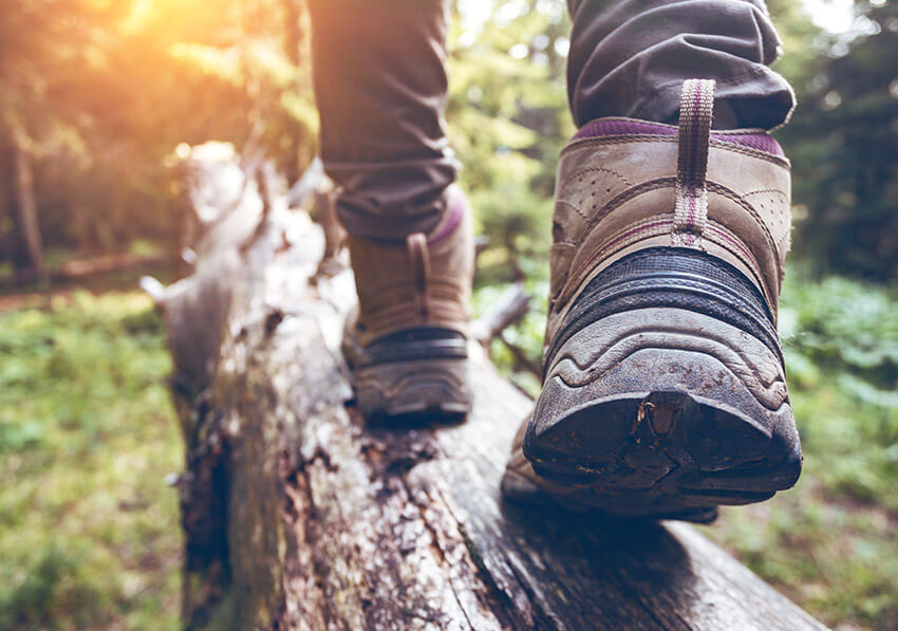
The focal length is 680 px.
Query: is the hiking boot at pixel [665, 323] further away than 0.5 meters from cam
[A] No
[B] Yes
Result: [A] No
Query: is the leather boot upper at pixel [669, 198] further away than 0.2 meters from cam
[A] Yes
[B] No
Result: [A] Yes
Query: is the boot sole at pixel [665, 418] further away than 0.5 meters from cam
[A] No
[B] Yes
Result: [A] No
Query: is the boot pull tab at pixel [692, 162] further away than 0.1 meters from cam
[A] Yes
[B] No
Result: [A] Yes
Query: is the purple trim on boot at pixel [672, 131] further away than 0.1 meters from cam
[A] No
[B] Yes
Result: [B] Yes
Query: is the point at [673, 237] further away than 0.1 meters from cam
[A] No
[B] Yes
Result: [B] Yes
